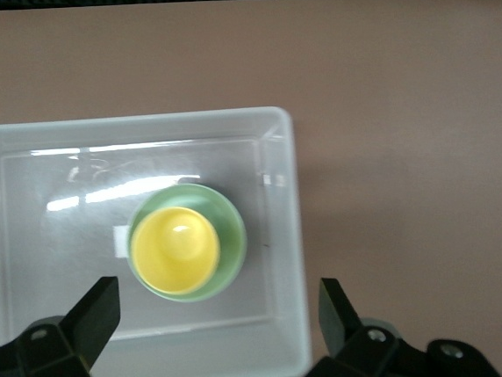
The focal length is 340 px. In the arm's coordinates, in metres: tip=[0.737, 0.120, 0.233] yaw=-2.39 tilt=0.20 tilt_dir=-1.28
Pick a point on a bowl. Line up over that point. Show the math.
Bowl: at (231, 236)
Where the gripper would land: (215, 253)
Offset right in the picture ≈ 0.016 m
Offset up in the picture ≈ 0.010 m
Picture right, in the arm's axes = (cos(yaw), sin(yaw)) = (cos(-2.39), sin(-2.39)) = (-0.731, -0.683)
Picture up, in the arm's axes = (-sin(yaw), cos(yaw)) = (0.683, -0.731)
Move = offset right × picture right + offset up × picture up = 0.016 × (-0.731, -0.683) + 0.010 × (0.683, -0.731) = (-0.005, -0.018) m
Target = tip + move = (0.737, 0.120) + (-0.005, -0.018) = (0.732, 0.102) m
Length of the move = √((-0.005)² + (-0.018)²) = 0.019 m
Lined up to begin with (within 0.02 m)? 0.019 < 0.02, so yes
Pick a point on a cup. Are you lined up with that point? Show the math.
Cup: at (175, 250)
Where the gripper would land: (215, 253)
Offset right in the picture ≈ -0.040 m
Offset up in the picture ≈ -0.003 m
Picture right, in the arm's axes = (cos(yaw), sin(yaw)) = (cos(-2.39), sin(-2.39)) = (-0.731, -0.683)
Picture up, in the arm's axes = (-sin(yaw), cos(yaw)) = (0.683, -0.731)
Move = offset right × picture right + offset up × picture up = -0.040 × (-0.731, -0.683) + (-0.003) × (0.683, -0.731) = (0.027, 0.030) m
Target = tip + move = (0.737, 0.120) + (0.027, 0.030) = (0.764, 0.150) m
Length of the move = √(0.027² + 0.030²) = 0.040 m
Lined up (within 0.02 m)? 0.040 ≥ 0.02, so no
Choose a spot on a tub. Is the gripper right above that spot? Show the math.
Tub: at (290, 184)
Where the gripper would land: (215, 253)
Offset right in the picture ≈ 0.067 m
Offset up in the picture ≈ 0.060 m
Picture right, in the arm's axes = (cos(yaw), sin(yaw)) = (cos(-2.39), sin(-2.39)) = (-0.731, -0.683)
Picture up, in the arm's axes = (-sin(yaw), cos(yaw)) = (0.683, -0.731)
Move = offset right × picture right + offset up × picture up = 0.067 × (-0.731, -0.683) + 0.060 × (0.683, -0.731) = (-0.008, -0.090) m
Target = tip + move = (0.737, 0.120) + (-0.008, -0.090) = (0.729, 0.030) m
Length of the move = √((-0.008)² + (-0.090)²) = 0.090 m
Lined up (within 0.02 m)? 0.090 ≥ 0.02, so no
